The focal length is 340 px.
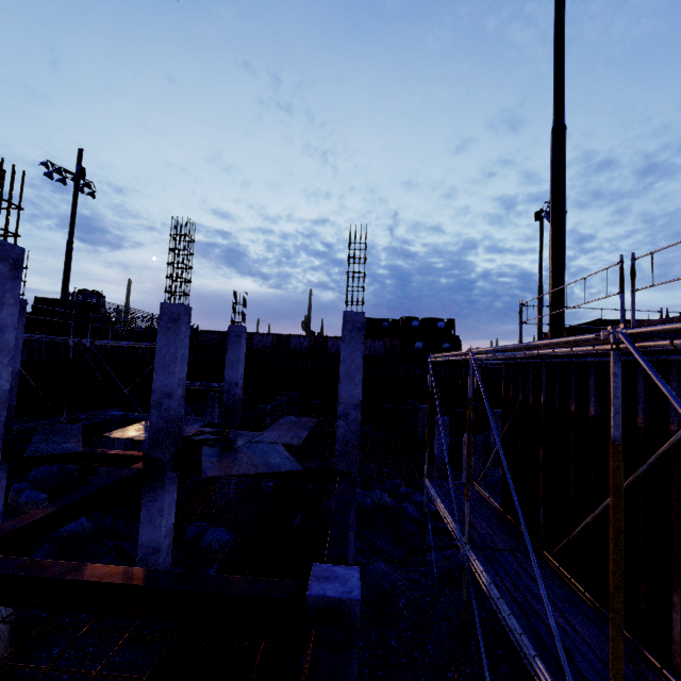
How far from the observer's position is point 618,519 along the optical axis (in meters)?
3.02

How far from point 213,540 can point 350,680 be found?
9929 millimetres

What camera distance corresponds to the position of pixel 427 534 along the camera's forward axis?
1353cm

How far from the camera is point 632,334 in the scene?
2963 millimetres

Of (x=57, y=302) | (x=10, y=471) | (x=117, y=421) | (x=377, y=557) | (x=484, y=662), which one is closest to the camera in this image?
(x=484, y=662)

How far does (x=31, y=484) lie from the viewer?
1383 cm

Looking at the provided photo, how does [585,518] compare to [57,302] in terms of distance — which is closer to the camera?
[585,518]

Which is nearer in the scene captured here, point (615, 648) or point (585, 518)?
point (615, 648)

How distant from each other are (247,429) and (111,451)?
5466mm

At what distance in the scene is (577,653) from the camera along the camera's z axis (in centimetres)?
434

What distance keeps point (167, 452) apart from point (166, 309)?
384 cm

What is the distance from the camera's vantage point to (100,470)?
1409 cm

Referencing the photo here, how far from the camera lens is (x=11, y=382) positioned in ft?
32.0

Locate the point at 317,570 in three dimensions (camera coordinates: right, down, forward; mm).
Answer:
(-285, 2873, 4246)

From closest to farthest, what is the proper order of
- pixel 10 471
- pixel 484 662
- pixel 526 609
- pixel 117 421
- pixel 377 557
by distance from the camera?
pixel 526 609 < pixel 484 662 < pixel 377 557 < pixel 117 421 < pixel 10 471

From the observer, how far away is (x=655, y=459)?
4430 mm

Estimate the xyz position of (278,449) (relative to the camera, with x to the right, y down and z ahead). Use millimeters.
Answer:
(-1908, 3343, 10438)

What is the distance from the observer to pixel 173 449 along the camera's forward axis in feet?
30.4

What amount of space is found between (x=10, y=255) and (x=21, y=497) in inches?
524

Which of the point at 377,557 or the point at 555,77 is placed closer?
the point at 555,77

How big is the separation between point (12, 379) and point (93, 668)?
25.1 feet

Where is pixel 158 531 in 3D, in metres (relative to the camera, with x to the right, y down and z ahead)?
(-4.75, 4.97, 8.87)

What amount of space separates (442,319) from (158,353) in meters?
33.6
